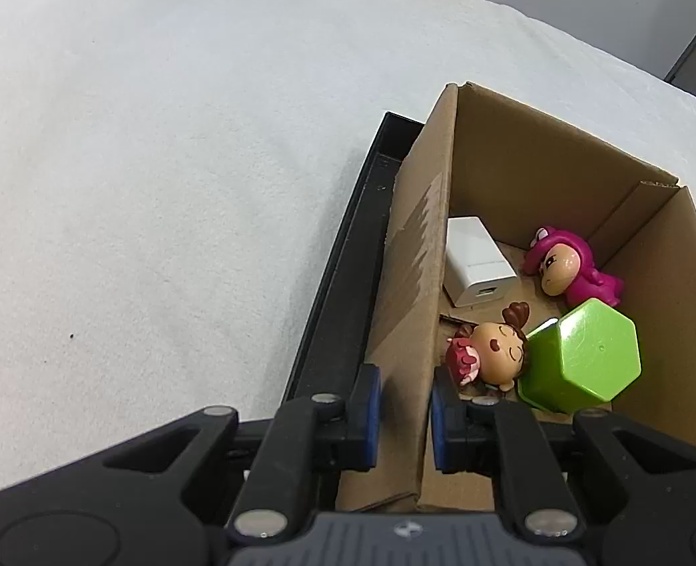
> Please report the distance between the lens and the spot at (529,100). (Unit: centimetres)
That's 44.4 centimetres.
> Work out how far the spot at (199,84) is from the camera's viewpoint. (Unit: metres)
About 0.341 metres.
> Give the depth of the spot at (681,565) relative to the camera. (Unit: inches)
Roughly 1.7 inches from the viewpoint.
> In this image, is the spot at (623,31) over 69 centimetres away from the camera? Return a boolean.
true
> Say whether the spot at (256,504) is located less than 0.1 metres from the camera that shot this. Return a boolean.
true
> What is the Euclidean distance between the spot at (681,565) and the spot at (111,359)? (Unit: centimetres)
Just about 23.0 centimetres.
